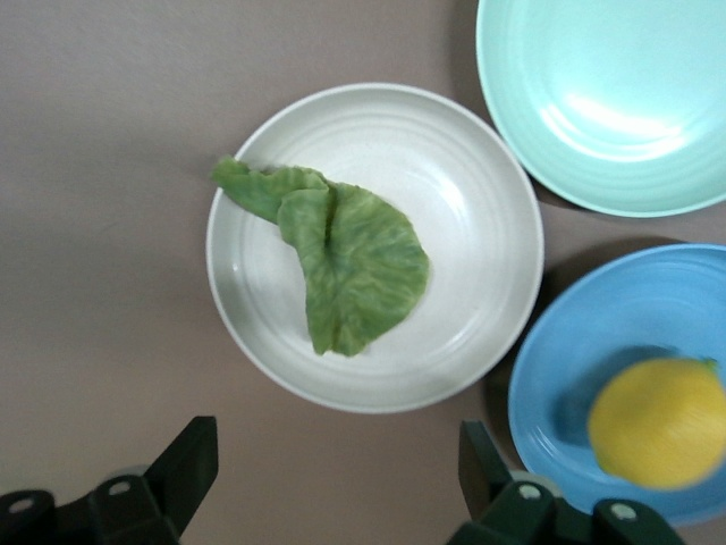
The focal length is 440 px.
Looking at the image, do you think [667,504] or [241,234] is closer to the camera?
[241,234]

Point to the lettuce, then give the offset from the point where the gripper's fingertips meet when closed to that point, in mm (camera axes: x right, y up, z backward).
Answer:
[353,261], offset (2, 72, -107)

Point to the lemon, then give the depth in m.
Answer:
[658,424], 0.242 m

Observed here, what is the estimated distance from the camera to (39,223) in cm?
28.8

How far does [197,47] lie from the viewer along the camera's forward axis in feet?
0.85

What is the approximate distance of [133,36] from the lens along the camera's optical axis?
0.26 meters

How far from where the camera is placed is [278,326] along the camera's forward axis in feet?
0.94

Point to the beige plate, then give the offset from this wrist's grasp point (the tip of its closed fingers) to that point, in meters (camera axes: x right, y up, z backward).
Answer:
[477, 227], offset (0.078, 0.093, -0.105)

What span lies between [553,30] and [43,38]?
0.29 metres

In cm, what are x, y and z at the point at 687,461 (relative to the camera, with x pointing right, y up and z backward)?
(17.6, -10.1, -23.9)

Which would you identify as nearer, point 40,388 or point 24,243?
point 24,243

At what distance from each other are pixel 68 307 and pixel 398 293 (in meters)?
0.23

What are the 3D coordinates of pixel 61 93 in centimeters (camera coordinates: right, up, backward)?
(-18.7, 11.2, -26.7)

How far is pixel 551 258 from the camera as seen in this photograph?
11.02 inches

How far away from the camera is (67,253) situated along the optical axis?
29.3 centimetres

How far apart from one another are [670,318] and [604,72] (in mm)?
160

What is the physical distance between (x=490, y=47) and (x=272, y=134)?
0.413ft

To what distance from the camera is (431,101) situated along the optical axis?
0.24 meters

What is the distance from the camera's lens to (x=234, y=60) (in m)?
0.26

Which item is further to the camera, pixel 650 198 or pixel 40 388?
pixel 40 388
